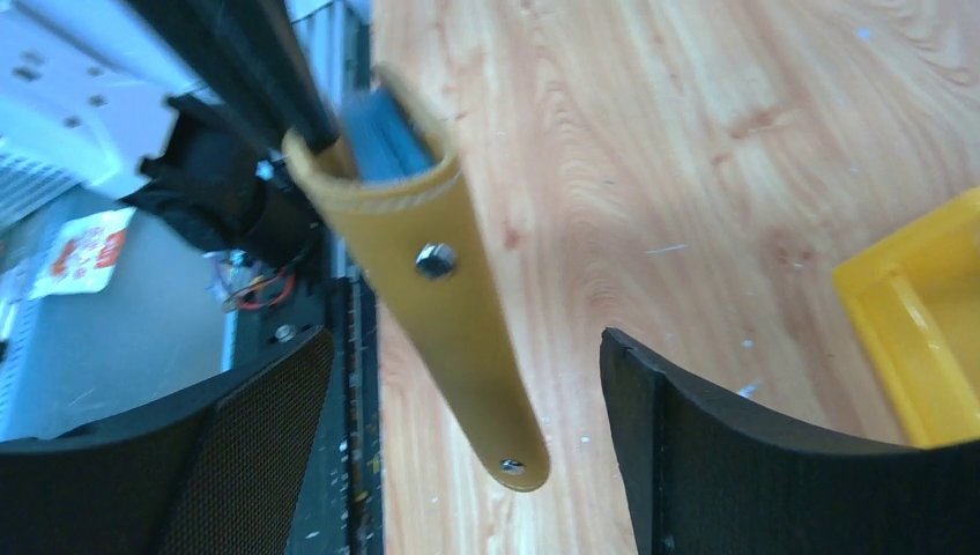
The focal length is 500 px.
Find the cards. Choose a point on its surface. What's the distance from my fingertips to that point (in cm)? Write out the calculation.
Where the fingertips would meet: pixel (465, 340), depth ≈ 14.9 cm
Cards: pixel (387, 133), depth ≈ 10.0 cm
Forward = object depth − fingertip depth = 10.0 − 14.9 = -4.9 cm
Right of the fingertips ≈ -1.4 cm
Down from the fingertips ≈ -4.8 cm
Distance = √(forward² + right² + down²) = √((-4.9)² + (-1.4)² + (-4.8)²) = 7.0 cm
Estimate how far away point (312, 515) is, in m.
0.34
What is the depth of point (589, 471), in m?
0.28
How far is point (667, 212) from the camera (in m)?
0.31
